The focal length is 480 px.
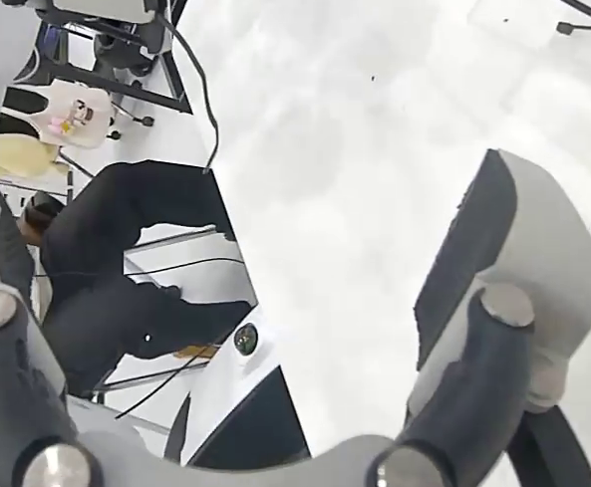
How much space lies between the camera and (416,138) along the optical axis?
0.783 feet

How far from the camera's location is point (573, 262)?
8.7cm

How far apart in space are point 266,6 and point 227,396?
21.98 inches

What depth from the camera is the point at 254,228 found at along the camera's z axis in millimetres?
340

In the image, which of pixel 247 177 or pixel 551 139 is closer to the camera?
pixel 551 139

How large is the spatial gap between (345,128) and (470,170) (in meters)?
0.088

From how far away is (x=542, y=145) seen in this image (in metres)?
0.190

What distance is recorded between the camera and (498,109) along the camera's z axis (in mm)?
205

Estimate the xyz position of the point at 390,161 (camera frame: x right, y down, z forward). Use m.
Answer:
(0.047, -0.040, 0.251)

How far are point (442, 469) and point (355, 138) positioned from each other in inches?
8.73

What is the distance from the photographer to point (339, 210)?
27.6cm

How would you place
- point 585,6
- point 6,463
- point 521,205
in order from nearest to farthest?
point 6,463 < point 521,205 < point 585,6

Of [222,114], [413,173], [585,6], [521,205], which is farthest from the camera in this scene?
[222,114]

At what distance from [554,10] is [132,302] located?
29.96 inches

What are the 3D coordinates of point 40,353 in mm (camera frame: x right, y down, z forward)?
(-42, 18, 83)

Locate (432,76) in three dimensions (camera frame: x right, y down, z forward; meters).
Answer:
(0.067, -0.080, 0.234)

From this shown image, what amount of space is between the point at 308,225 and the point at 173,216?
625 millimetres

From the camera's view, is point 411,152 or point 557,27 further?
point 411,152

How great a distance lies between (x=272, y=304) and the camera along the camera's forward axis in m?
0.314

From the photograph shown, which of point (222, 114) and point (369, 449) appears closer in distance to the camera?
point (369, 449)

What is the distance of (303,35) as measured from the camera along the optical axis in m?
0.323

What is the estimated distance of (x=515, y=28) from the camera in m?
0.200

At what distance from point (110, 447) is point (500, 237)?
0.221 ft
